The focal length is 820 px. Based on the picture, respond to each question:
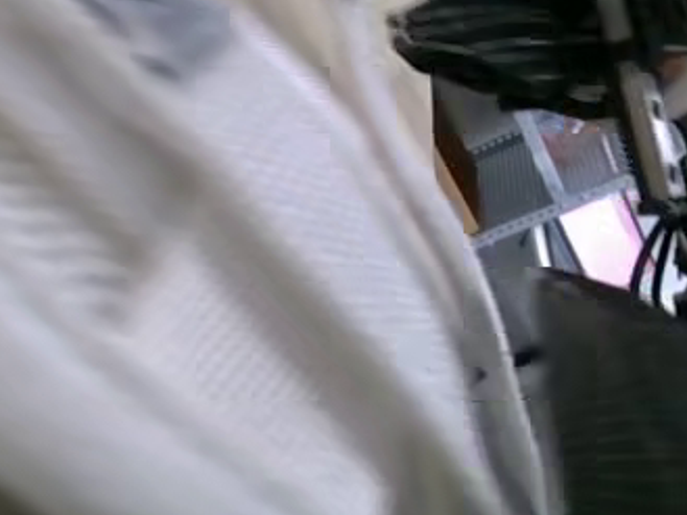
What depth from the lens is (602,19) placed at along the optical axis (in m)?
0.239

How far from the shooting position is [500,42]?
22.0 cm

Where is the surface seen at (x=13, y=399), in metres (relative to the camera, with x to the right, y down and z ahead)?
(-0.023, 0.010, 0.056)

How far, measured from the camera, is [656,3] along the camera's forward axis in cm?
23.9

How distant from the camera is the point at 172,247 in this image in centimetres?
6.2

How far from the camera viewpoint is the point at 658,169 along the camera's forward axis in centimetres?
23.8

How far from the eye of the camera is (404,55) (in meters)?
0.203

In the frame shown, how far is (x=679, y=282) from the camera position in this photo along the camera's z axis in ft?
1.301

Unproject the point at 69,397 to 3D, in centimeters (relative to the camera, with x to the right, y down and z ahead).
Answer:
(-1.9, 1.0, 5.6)

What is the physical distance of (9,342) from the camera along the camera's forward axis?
0.057 m

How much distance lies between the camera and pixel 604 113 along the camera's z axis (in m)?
0.257

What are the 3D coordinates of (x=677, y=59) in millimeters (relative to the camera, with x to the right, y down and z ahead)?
(100, -60, 246)
